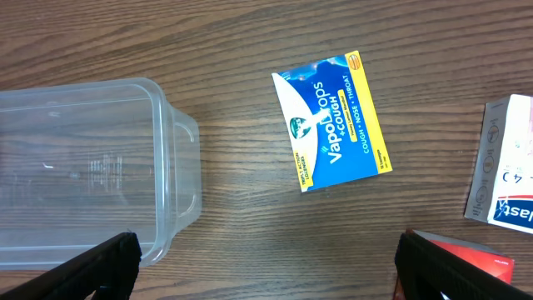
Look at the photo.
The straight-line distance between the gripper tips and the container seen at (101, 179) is 10.8 inches.
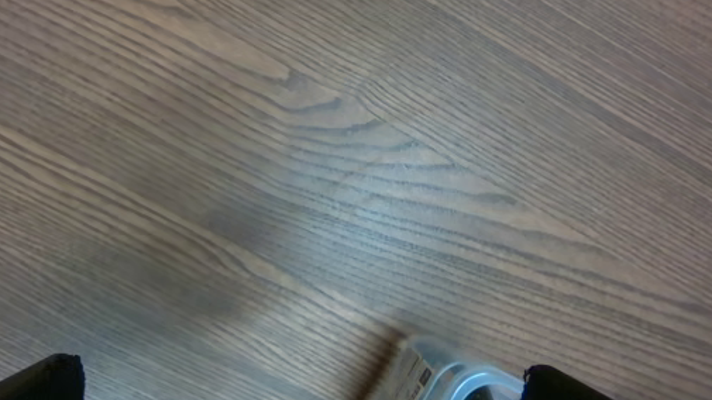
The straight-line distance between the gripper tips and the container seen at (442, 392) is 7.0 inches.
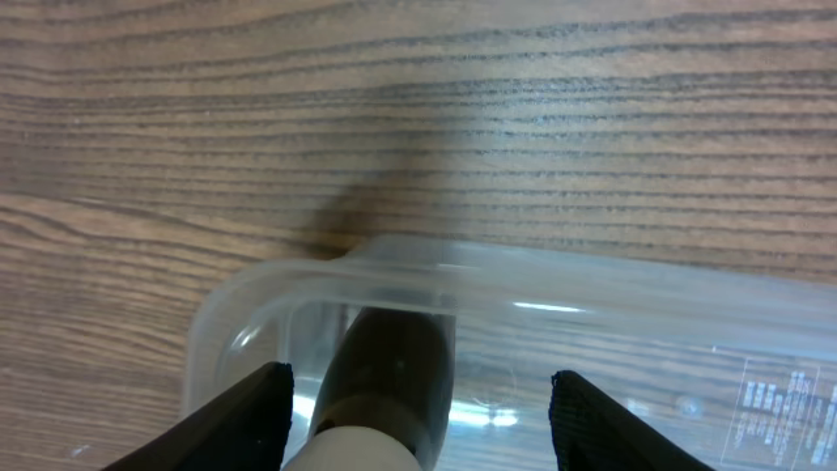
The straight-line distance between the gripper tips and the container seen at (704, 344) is 5.6 inches.
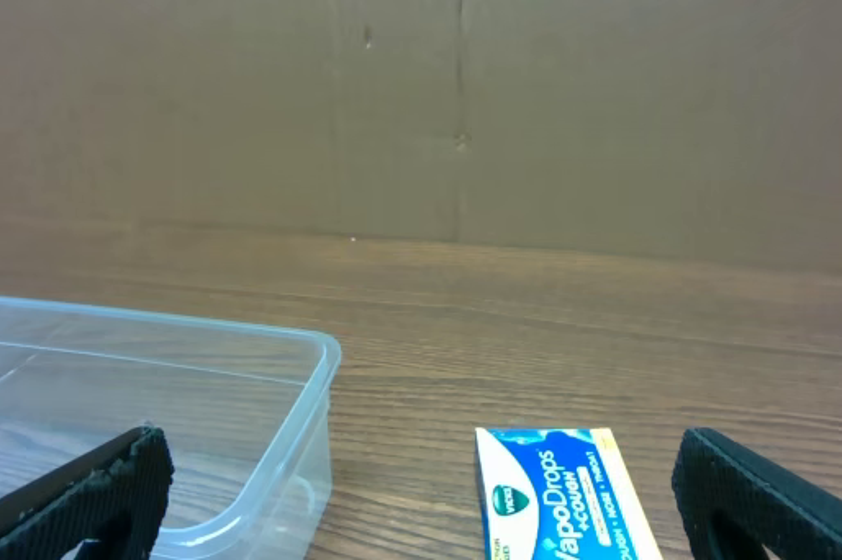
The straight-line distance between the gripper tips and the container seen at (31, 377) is 14.7 inches.
